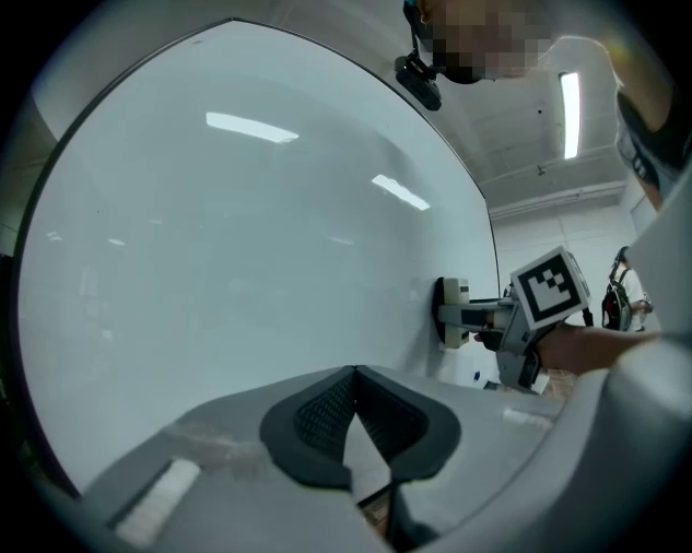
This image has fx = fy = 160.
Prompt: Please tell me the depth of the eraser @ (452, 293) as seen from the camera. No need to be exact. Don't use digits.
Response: two hundred thirty-seven millimetres

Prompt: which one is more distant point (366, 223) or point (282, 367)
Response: point (366, 223)

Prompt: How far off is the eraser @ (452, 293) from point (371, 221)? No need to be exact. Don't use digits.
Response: one hundred seventy-five millimetres

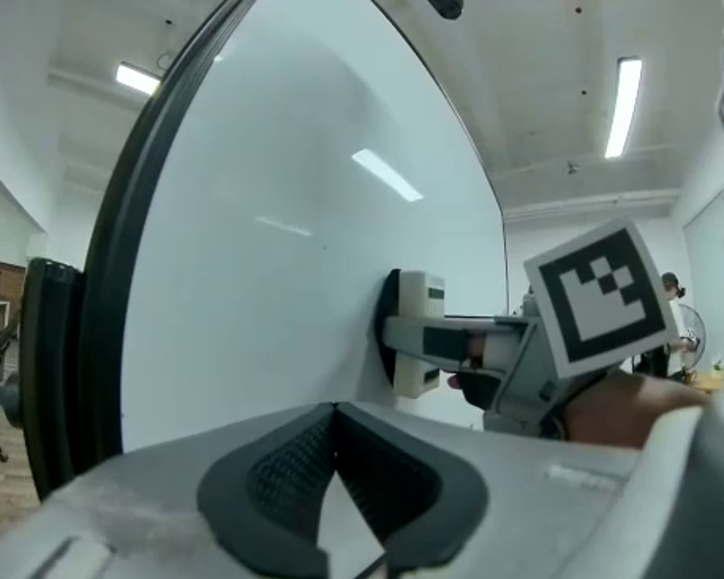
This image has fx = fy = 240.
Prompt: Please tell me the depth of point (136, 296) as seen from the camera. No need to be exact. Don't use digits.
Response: eighty-two millimetres

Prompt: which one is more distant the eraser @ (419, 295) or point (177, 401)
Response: the eraser @ (419, 295)

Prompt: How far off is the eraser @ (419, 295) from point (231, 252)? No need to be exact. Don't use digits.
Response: one hundred sixty-one millimetres

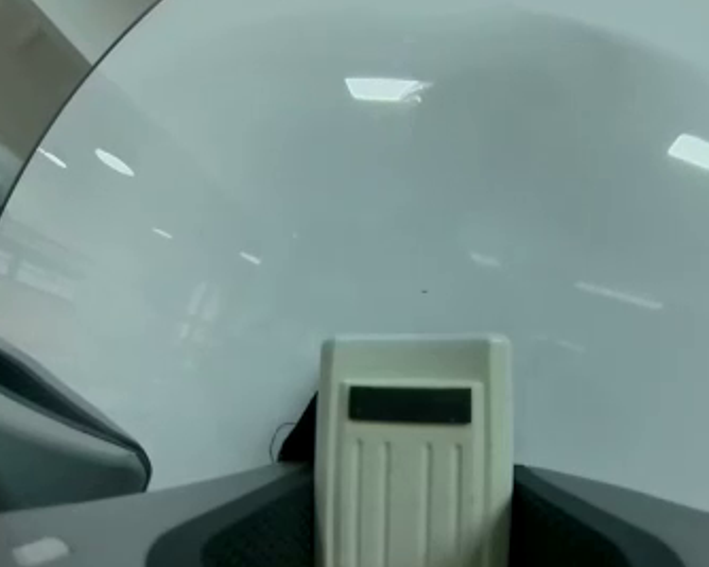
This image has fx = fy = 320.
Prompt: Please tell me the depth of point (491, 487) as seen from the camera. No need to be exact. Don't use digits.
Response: seventy-seven millimetres

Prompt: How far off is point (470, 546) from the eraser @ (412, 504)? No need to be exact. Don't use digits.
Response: twenty-two millimetres

